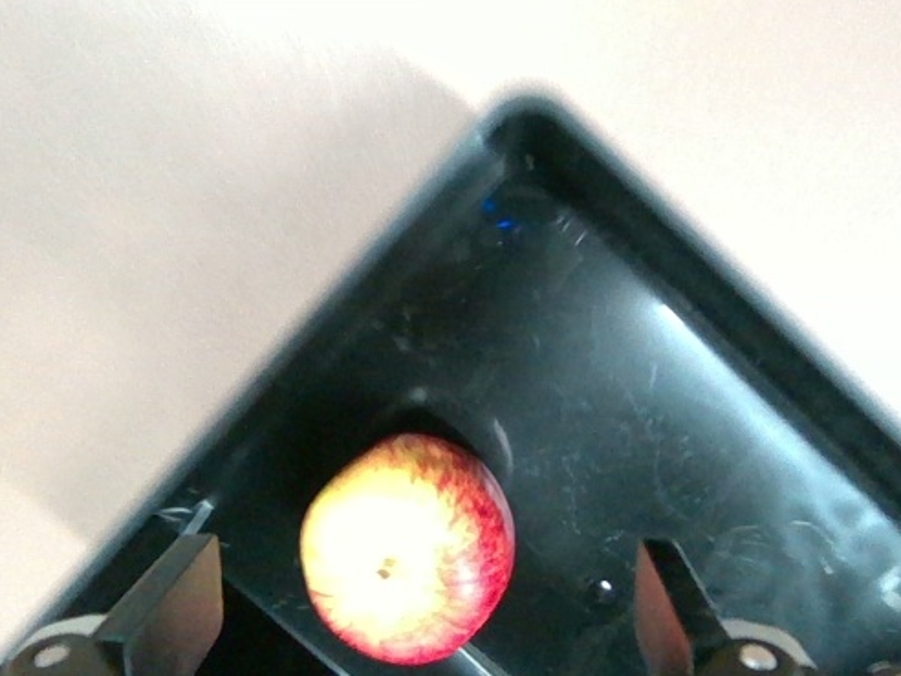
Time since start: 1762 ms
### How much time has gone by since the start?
1762 ms

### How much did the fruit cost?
Can't tell from the photo

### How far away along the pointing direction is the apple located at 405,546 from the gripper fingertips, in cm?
5.9

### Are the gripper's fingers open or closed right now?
They are open, with a wide gap between them.

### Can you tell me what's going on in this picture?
A red and yellow apple sits in a shiny black tray on a pale surface, with the two fingers of a gripper at the bottom edge of the view.

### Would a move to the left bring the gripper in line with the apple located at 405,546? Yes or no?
Yes

